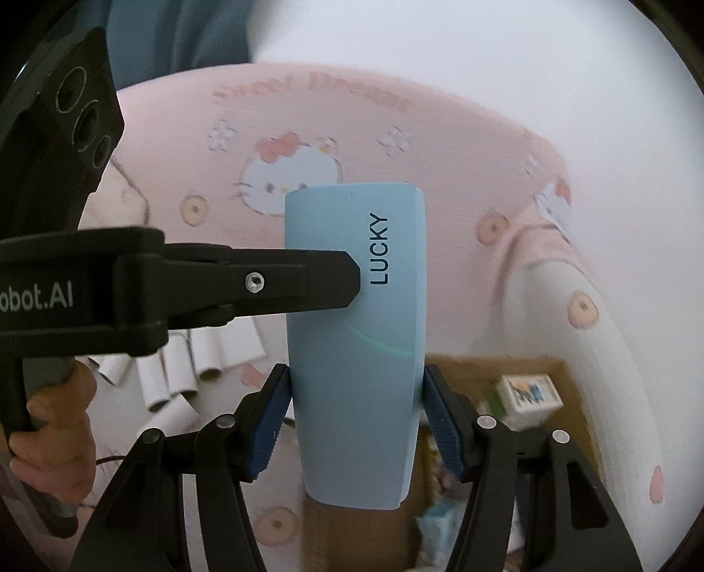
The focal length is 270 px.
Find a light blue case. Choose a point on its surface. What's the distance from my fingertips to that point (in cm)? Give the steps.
Where the fingertips would meet: at (354, 369), depth ≈ 12.9 cm
Light blue case: at (355, 360), depth ≈ 10.8 cm
Ahead = object depth − fingertip depth = 10.8 − 12.9 = -2.1 cm
Right of the fingertips ≈ 0.0 cm
Down from the fingertips ≈ -1.0 cm
Distance = √(ahead² + right² + down²) = √((-2.1)² + 0.0² + (-1.0)²) = 2.3 cm
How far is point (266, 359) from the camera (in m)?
0.413
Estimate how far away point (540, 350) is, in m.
0.342
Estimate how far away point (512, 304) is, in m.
0.410
